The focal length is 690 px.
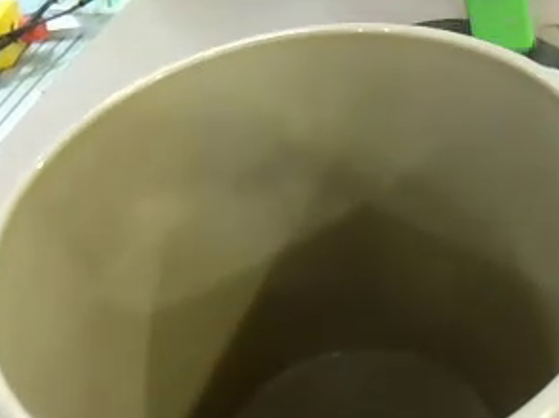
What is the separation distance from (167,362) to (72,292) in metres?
0.031

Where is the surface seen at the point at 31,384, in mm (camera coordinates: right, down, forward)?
(-31, 22, 80)

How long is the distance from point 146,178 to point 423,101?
0.046 meters

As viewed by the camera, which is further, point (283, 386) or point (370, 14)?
point (370, 14)

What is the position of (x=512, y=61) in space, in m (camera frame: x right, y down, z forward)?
(0.032, -0.021, 0.091)

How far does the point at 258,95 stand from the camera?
11.1cm

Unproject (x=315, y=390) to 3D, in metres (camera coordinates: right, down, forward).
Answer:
(0.008, 0.041, 0.150)

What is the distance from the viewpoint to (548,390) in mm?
59

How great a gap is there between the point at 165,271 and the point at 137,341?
0.013m

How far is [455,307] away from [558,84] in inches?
2.24

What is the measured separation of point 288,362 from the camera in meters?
0.150

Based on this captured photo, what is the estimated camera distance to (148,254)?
11.4cm

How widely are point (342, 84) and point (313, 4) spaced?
0.418 meters

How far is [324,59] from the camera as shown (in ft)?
0.352

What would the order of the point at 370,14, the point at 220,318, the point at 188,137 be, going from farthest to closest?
the point at 370,14 > the point at 220,318 > the point at 188,137

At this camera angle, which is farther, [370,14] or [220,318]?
[370,14]

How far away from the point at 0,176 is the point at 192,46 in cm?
16.7

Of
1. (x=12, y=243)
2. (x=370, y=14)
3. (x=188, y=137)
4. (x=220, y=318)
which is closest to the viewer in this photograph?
(x=12, y=243)

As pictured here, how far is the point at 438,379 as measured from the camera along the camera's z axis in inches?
5.64

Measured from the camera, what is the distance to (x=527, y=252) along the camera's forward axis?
10.5cm

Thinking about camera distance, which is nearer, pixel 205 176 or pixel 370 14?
pixel 205 176

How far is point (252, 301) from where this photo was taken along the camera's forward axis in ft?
0.441

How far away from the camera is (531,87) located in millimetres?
89
